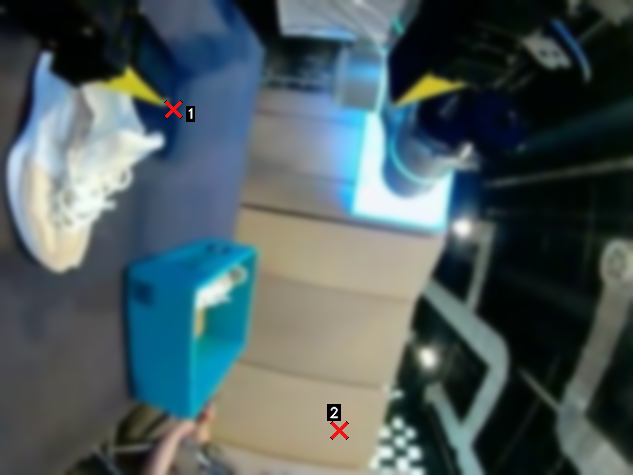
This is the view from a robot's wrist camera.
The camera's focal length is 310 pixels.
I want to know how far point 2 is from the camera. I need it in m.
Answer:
2.27
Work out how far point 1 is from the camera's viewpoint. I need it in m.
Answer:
0.50
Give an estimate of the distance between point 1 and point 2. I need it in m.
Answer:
2.67
